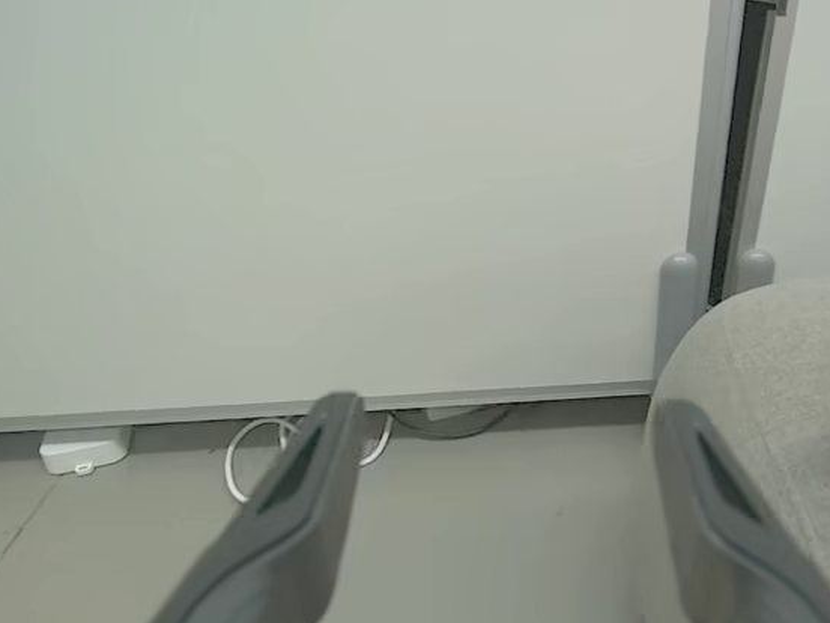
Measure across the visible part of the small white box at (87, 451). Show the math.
Physical span ≈ 10.2 cm
Edge pixels: (39, 454), (128, 449)
Apparent span = √((128 − 39)² + (454 − 449)²) = 89 px
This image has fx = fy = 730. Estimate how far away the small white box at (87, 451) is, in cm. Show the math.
Distance = focal length × physical span ÷ apparent span = 730 × 10.2 ÷ 89 = 83.7 cm
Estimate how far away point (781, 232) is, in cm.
75.9
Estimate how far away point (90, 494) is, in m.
0.86
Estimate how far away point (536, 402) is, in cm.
96.6
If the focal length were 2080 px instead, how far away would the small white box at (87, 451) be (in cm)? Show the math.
Distance = focal length × physical span ÷ apparent span = 2080 × 10.2 ÷ 89 = 238.4 cm
